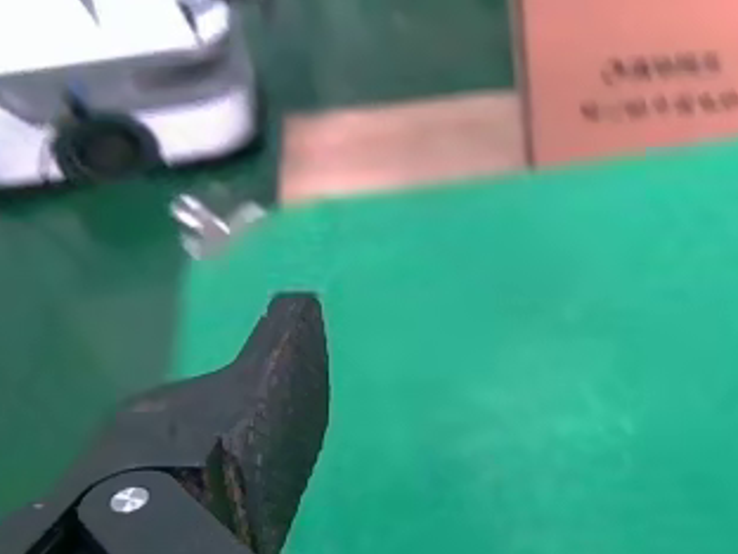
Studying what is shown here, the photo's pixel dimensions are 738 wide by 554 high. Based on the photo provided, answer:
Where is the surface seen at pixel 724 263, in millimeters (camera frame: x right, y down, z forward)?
(273, -10, 761)

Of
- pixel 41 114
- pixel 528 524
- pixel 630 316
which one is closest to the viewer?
pixel 528 524

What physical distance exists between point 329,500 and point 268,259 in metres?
0.257

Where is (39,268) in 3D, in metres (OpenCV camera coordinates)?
(-0.582, -0.014, 2.049)

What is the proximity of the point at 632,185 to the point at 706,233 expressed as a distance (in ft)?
0.293

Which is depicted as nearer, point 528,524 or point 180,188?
point 528,524

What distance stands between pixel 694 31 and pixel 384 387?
0.944m

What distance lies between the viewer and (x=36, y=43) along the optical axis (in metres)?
2.169

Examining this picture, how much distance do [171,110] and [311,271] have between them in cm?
144.9

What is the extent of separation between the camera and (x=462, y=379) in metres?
0.711

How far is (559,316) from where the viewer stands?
2.441 ft

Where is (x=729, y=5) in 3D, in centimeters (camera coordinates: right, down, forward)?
(50.6, -38.4, 138.8)

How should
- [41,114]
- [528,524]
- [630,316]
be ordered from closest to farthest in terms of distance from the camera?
[528,524] → [630,316] → [41,114]

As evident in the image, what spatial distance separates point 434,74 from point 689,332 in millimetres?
1704

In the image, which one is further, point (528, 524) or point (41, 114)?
point (41, 114)

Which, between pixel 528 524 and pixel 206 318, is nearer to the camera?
pixel 528 524

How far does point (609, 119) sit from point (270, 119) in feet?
3.164

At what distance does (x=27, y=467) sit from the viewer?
1.664 m

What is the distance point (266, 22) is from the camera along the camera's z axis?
263.8 cm

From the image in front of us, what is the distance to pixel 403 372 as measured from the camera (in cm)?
72.7

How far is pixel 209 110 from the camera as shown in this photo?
7.248ft

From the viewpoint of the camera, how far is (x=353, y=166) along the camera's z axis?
82.15 inches

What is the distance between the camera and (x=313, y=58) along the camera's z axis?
2.464 metres
